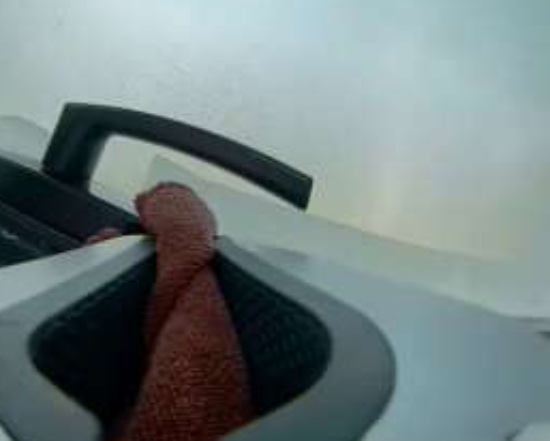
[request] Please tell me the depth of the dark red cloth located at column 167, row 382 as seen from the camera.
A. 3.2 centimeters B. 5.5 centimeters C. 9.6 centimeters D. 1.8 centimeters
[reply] C. 9.6 centimeters
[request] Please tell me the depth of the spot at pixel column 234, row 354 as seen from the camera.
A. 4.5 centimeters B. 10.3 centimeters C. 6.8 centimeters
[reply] B. 10.3 centimeters
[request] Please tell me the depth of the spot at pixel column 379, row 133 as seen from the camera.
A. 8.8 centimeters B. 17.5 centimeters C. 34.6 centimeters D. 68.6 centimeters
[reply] B. 17.5 centimeters
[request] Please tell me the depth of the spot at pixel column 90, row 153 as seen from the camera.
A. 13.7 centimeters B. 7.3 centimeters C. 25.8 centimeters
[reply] A. 13.7 centimeters
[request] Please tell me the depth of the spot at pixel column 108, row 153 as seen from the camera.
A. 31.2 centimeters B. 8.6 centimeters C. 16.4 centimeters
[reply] C. 16.4 centimeters
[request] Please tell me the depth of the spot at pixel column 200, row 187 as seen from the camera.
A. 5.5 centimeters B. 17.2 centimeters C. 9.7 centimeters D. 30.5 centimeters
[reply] B. 17.2 centimeters
